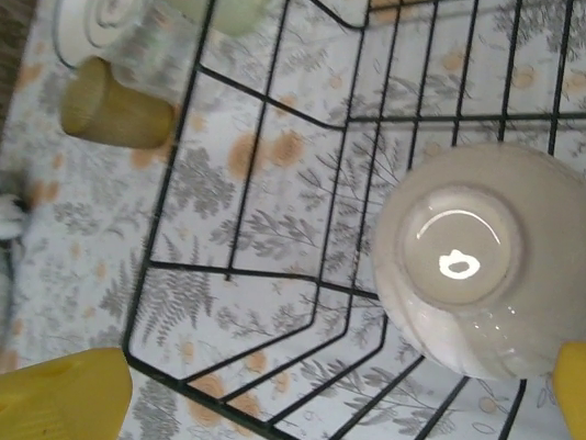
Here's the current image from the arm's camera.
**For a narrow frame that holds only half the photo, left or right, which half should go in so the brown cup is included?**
left

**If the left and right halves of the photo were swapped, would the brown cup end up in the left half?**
no

